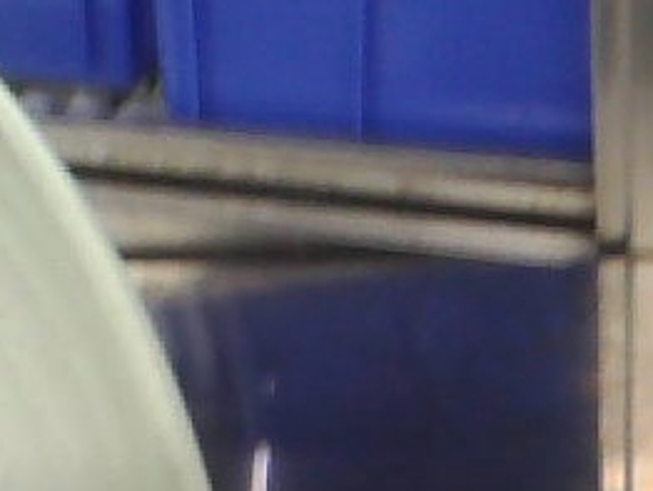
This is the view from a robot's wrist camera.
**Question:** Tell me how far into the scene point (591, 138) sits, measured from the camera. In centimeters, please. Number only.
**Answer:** 66.2

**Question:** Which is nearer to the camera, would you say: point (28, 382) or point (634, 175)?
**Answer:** point (28, 382)

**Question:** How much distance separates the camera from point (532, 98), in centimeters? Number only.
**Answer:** 66.1

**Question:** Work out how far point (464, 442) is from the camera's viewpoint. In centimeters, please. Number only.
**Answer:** 50.6

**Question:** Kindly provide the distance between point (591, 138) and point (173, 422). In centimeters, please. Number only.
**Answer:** 56.9

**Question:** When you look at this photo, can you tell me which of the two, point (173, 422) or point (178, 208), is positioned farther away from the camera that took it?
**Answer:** point (178, 208)

